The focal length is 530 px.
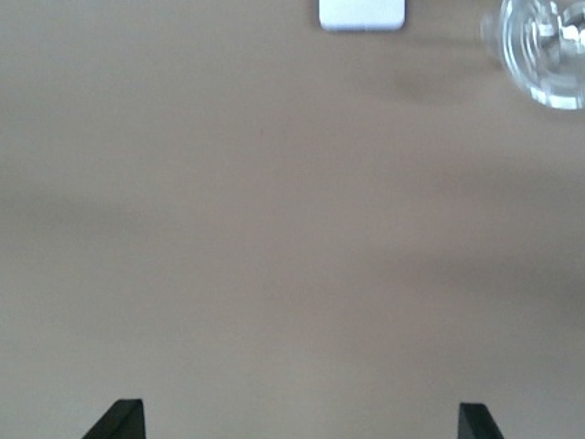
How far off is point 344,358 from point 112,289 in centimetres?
26.5

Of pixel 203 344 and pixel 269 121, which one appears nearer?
pixel 269 121

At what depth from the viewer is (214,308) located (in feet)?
1.935

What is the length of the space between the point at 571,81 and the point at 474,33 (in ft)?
0.479

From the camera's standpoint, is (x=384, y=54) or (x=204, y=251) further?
(x=204, y=251)

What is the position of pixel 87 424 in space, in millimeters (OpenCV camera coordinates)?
(-246, 248, 663)

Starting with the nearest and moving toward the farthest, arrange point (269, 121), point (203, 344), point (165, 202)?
point (269, 121), point (165, 202), point (203, 344)

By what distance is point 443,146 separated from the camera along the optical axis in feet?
1.653

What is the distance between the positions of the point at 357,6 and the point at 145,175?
0.260 m

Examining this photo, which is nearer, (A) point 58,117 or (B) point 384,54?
(B) point 384,54

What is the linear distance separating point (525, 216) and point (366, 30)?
0.241m

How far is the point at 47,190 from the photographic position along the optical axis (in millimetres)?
558

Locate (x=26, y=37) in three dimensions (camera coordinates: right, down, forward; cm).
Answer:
(-24.1, -16.6, 50.7)

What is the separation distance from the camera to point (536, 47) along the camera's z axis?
0.339 metres

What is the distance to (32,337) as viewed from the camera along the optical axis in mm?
624

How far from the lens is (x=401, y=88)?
0.489 metres

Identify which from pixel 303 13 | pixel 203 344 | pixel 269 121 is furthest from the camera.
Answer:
pixel 203 344

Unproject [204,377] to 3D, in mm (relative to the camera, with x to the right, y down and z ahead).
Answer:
(-100, 182, 623)

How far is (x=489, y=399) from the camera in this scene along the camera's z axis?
1.969ft

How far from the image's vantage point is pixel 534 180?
50.7cm

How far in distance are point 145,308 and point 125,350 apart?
6.1 centimetres

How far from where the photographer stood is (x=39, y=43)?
50.8 centimetres

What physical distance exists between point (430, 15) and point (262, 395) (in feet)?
1.467
